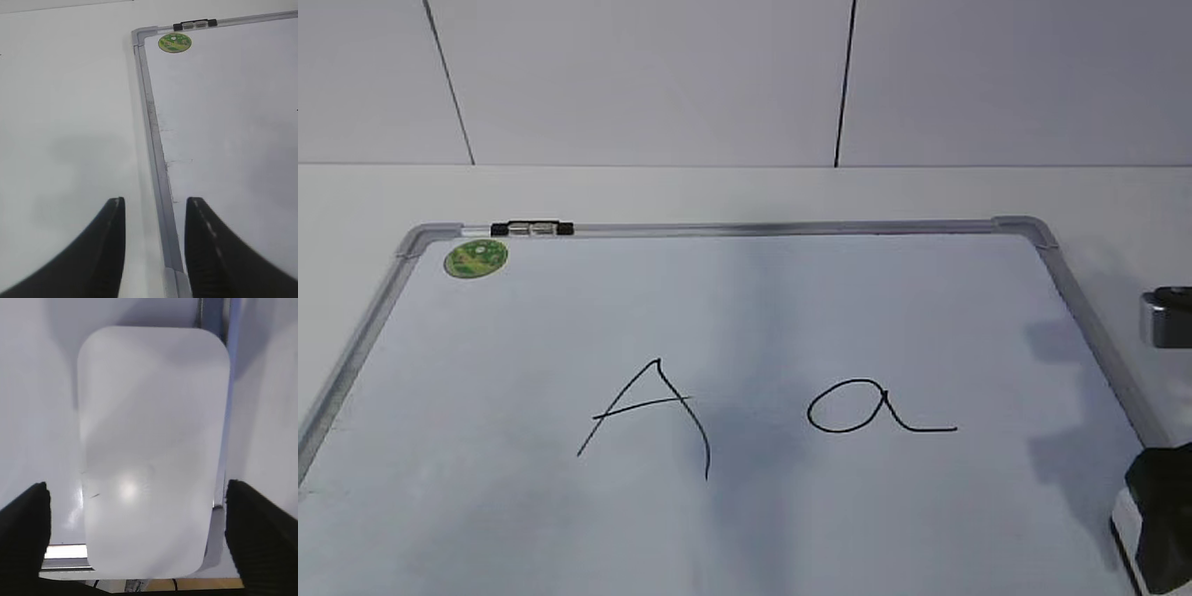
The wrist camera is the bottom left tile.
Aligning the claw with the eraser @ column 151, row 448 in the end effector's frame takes 7 mm to the right and 14 mm up.
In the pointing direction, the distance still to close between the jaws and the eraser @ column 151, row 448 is 19 mm.
